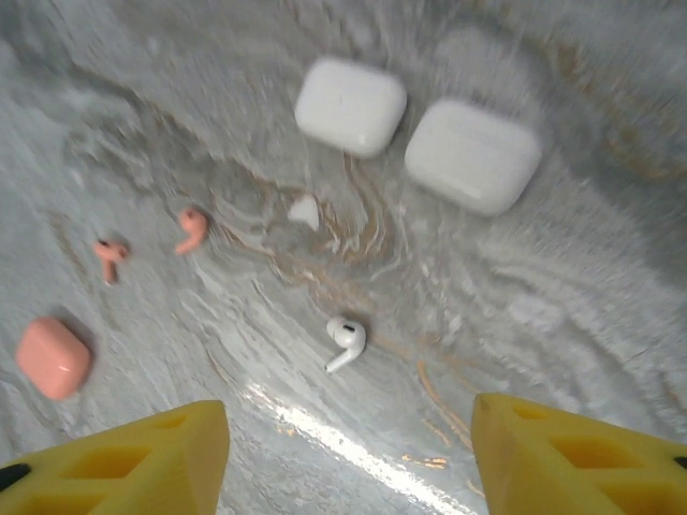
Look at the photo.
Depth-wise, point (90,366) or the table @ (557,310): which comes first?
A: the table @ (557,310)
B: point (90,366)
Answer: A
Depth-wise, point (467,244) or point (293,342): which comes first?
A: point (293,342)
B: point (467,244)
Answer: B
How far does the camera sit from the loose white earbud @ (346,341)?
A: 8.7 cm
B: 34.4 cm
C: 21.7 cm
D: 13.7 cm
Answer: C
please estimate depth for point (532,173)
A: 52.3 cm
B: 31.5 cm
C: 86.8 cm
D: 19.0 cm
Answer: D
For this image, determine the depth of point (497,244).
A: 20.6 cm
B: 34.6 cm
Answer: A
What depth does the camera see point (492,343) at?
A: 5.4 cm
B: 8.4 cm
C: 20.3 cm
D: 13.1 cm
Answer: C
Tell me the distance from the camera to point (399,382).
A: 46.7 cm
B: 21.9 cm
Answer: B
